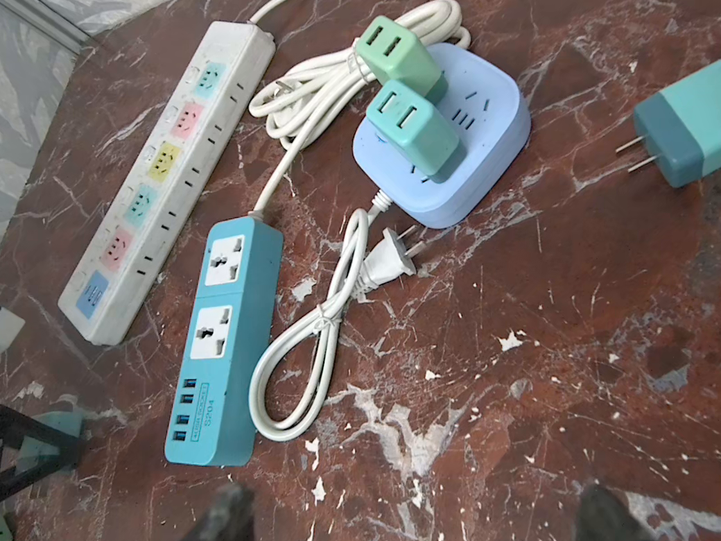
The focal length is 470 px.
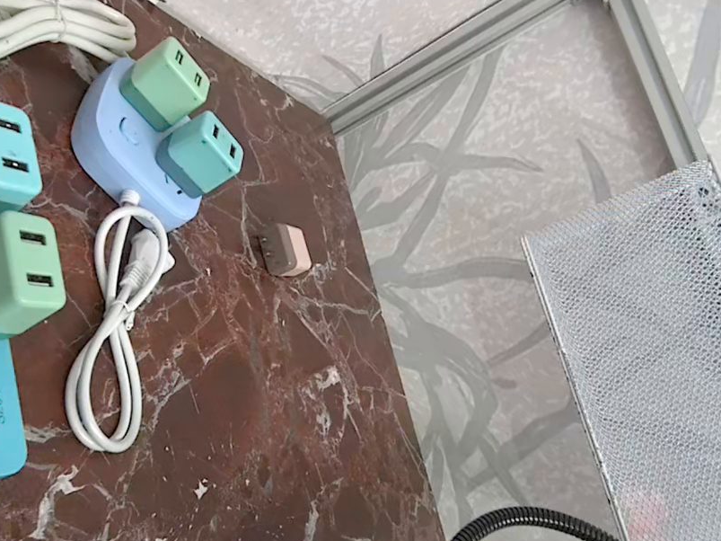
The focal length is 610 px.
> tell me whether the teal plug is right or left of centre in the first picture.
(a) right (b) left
a
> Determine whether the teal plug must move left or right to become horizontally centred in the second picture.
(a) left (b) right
b
